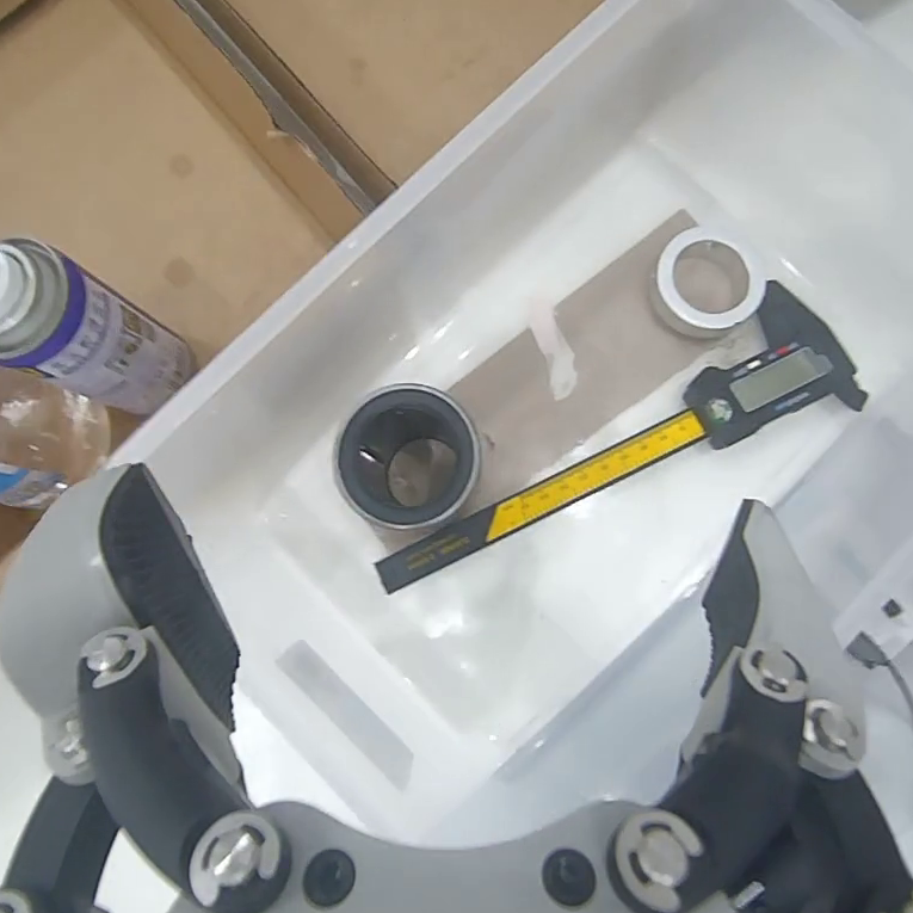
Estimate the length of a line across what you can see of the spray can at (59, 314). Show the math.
Physical span ≈ 3.8 cm
Opposite edges: (33, 369), (82, 268)
Span in the image = √((82 - 33)² + (369 - 268)²) = 112 px
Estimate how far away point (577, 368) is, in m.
0.269
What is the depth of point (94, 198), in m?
0.289
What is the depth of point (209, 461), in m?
0.213
